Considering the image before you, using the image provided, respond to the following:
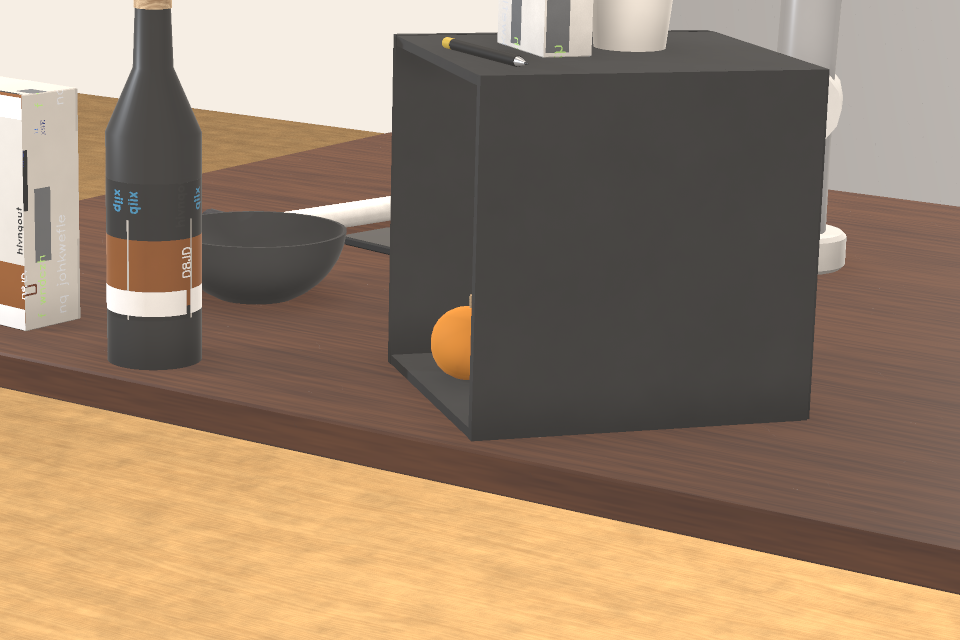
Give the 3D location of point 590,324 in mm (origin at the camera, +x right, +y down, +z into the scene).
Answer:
(81, 3, 1812)

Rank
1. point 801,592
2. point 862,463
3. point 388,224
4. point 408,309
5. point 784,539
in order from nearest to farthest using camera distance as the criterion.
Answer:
1. point 784,539
2. point 862,463
3. point 408,309
4. point 388,224
5. point 801,592

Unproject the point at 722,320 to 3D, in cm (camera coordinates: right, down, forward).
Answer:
(18.0, 0.0, 184.3)

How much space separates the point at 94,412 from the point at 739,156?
292.5cm

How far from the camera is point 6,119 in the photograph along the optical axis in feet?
6.754

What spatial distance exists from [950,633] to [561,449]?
6.306 feet

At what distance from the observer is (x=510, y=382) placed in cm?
180.5

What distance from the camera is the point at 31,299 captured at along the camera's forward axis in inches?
82.23

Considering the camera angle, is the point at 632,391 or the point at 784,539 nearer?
the point at 784,539

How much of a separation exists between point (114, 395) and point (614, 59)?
1.564 ft

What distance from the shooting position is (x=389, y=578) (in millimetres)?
3744

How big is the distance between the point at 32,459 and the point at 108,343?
2.350m

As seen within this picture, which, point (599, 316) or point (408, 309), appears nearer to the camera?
point (599, 316)

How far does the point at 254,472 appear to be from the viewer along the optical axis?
4.248 m

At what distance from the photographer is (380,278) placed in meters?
2.320

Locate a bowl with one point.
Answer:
(267, 265)

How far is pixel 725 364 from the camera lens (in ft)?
6.077

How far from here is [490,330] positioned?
70.49 inches

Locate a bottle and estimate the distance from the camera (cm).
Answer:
(153, 208), 194.7 cm
